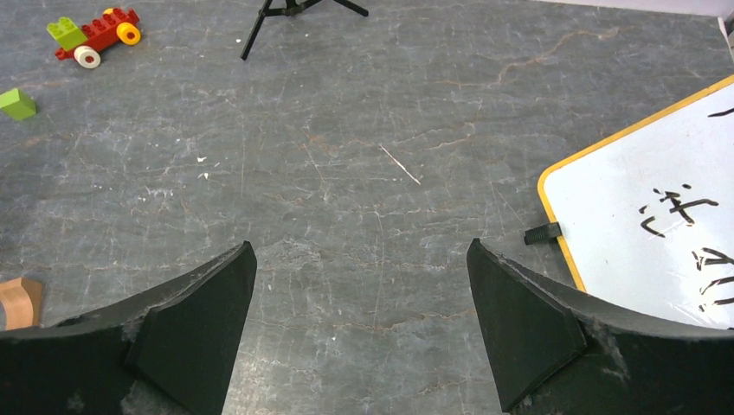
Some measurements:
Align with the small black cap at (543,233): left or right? The answer is right.
